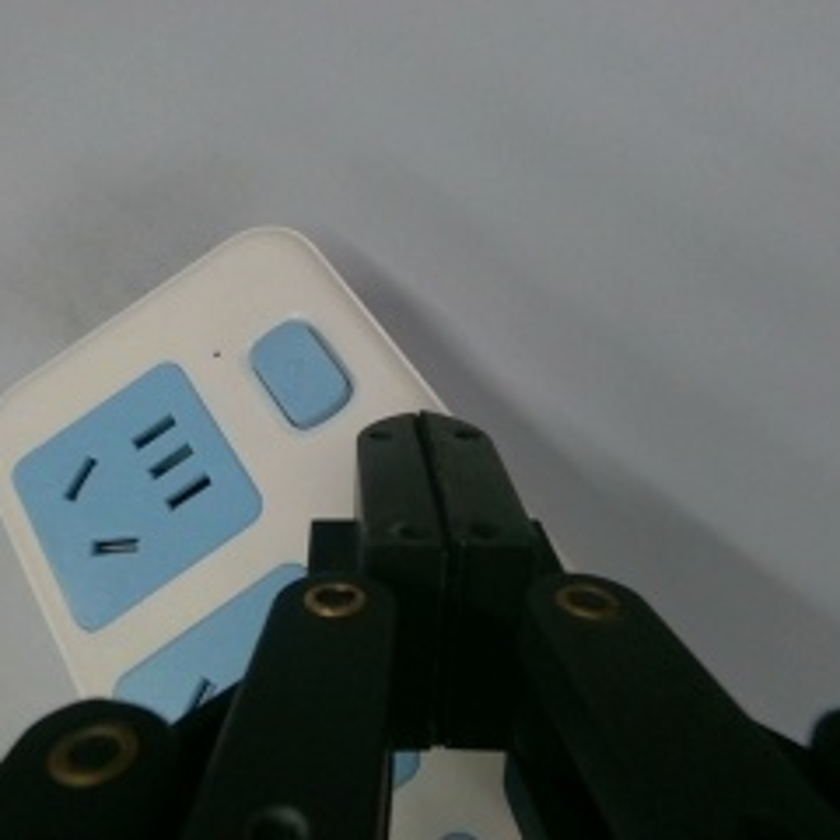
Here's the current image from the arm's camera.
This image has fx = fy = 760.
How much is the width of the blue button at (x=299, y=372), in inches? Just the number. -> 0.5
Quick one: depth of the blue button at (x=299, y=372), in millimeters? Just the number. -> 123
